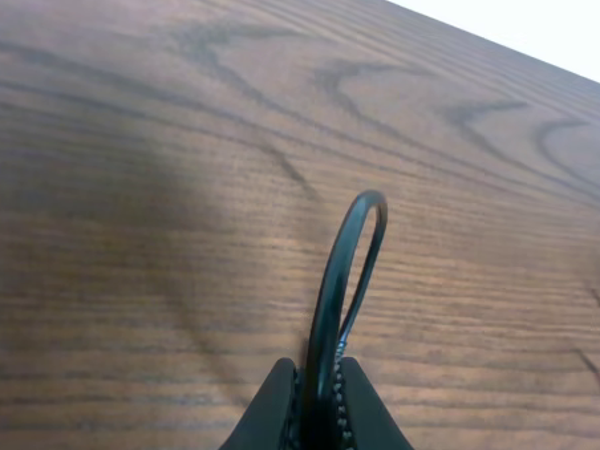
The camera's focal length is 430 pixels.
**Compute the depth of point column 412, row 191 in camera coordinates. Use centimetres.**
27.7

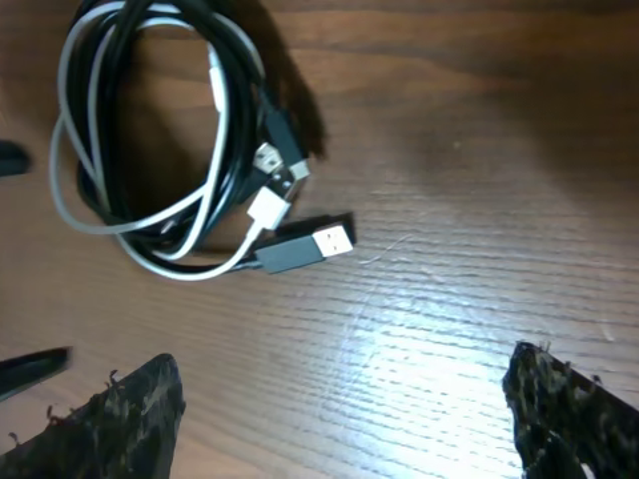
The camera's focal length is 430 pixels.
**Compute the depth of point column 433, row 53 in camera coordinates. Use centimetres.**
14.8

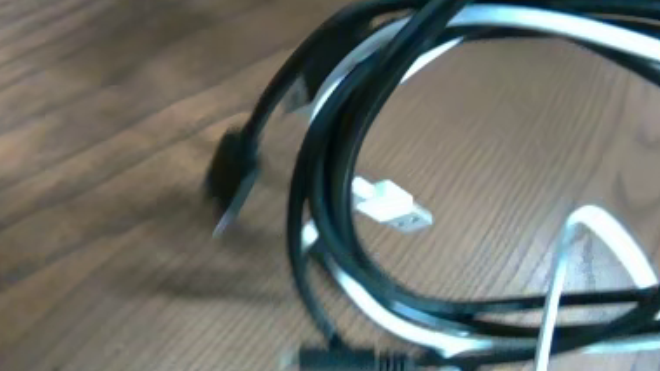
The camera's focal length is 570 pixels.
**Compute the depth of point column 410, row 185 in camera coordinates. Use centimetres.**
29.5

